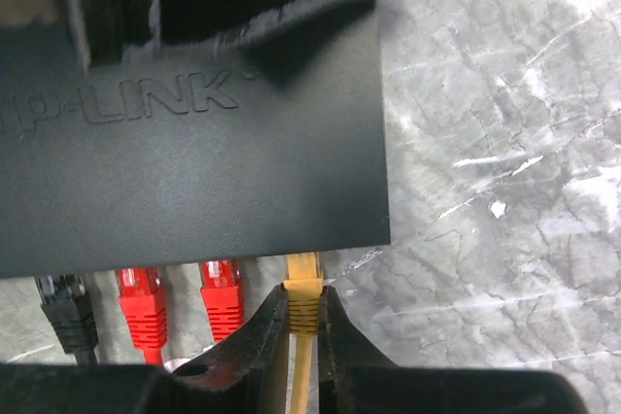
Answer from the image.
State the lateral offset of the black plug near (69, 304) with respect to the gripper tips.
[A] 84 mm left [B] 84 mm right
A
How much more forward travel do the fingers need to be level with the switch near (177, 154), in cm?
1.2 cm.
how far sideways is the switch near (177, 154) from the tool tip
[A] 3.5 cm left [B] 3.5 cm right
A
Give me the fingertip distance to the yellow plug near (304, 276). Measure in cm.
1.4 cm.
